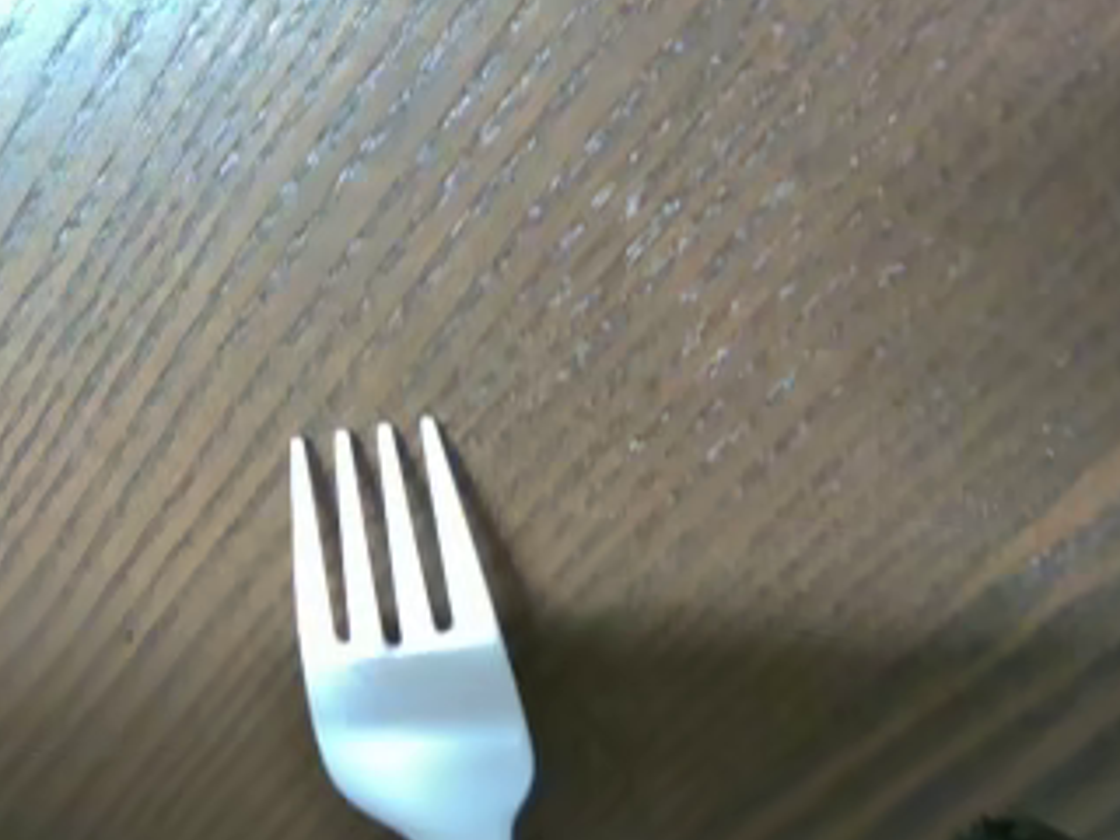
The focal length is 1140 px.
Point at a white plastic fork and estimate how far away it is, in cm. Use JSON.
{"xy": [414, 698], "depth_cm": 13.6}
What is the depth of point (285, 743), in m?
0.15
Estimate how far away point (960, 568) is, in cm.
13.1
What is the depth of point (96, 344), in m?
0.13
